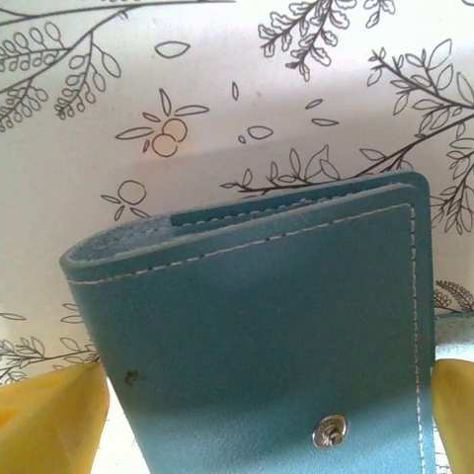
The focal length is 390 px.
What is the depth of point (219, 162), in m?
0.084
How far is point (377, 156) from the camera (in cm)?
8.6
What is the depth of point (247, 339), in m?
0.075
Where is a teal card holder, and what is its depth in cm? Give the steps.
Pixel: (256, 320)
Edge pixels: (90, 333), (433, 322)
Size in the image = √((433 − 90)² + (333 − 322)²) = 343 px
Real size ≈ 7.1 cm
Distance from the camera = focal length × real size / size in the image = 390 × 7.1 / 343 = 8.1 cm
